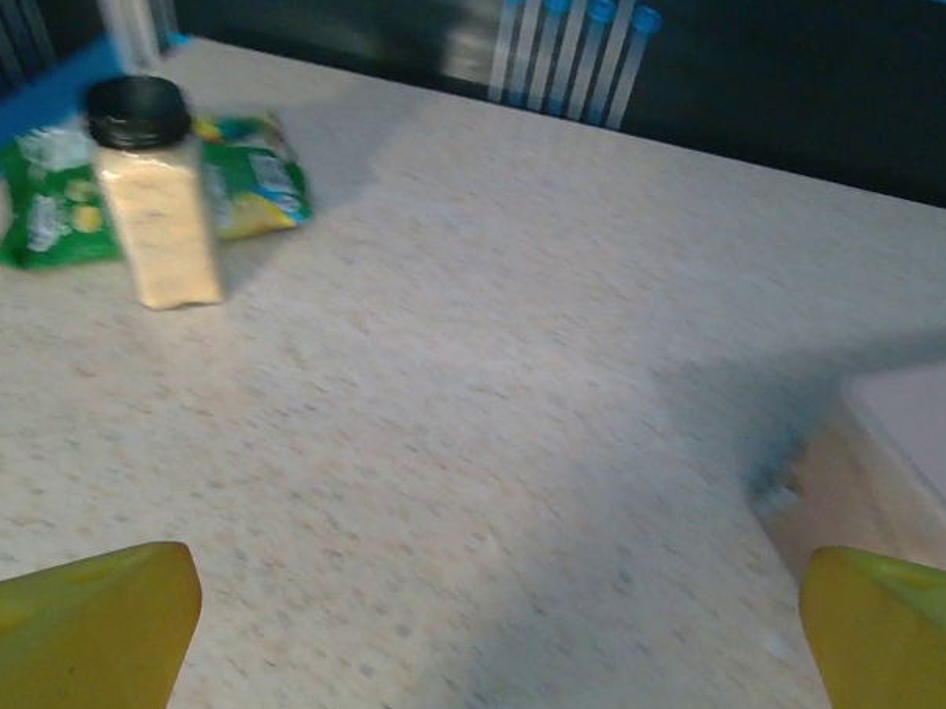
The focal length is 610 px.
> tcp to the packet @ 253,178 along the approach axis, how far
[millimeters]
303 mm.
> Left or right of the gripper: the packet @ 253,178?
Left.
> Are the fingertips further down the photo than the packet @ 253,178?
Yes.
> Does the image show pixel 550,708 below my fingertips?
Yes.
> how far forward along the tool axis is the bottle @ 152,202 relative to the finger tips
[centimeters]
20.2 cm.
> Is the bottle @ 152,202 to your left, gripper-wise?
Yes.
